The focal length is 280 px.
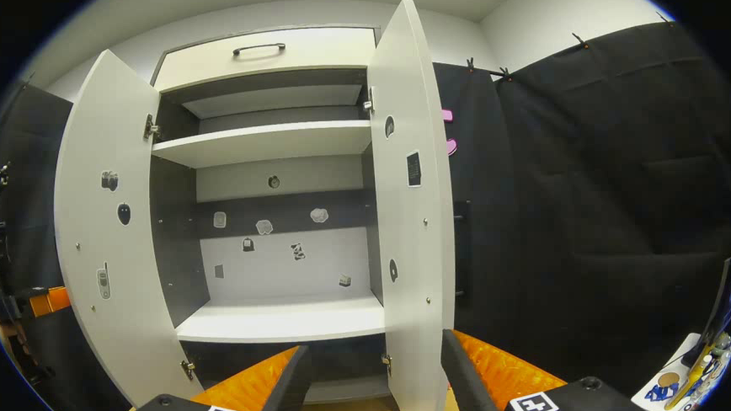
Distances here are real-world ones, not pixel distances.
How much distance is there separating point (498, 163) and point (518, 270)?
55.0 cm

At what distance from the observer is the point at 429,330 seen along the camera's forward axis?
0.28 m

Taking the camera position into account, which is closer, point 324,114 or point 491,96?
point 324,114

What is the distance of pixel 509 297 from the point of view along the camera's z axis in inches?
40.47

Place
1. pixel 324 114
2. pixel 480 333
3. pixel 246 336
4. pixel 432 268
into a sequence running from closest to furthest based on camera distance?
pixel 432 268
pixel 246 336
pixel 324 114
pixel 480 333

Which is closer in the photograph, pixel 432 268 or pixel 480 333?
pixel 432 268

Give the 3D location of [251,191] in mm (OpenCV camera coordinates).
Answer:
(-332, -52, 738)

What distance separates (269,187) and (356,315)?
46.9cm

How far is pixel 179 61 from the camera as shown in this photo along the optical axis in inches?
16.21

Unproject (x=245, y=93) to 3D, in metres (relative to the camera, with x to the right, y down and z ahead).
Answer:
(-0.289, -0.318, 0.560)

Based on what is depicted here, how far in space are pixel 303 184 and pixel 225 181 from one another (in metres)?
0.24

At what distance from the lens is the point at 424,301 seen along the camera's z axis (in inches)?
11.76

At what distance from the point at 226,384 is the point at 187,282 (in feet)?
2.09

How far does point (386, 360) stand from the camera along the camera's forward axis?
481mm

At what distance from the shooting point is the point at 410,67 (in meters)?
0.29

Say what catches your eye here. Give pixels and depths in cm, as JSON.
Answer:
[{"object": "white shoe cabinet", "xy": [281, 317], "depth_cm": 56.1}, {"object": "dark handle", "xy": [281, 46], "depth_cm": 46.2}]

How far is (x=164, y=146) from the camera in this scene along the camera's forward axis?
430 mm

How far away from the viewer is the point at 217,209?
2.336 ft
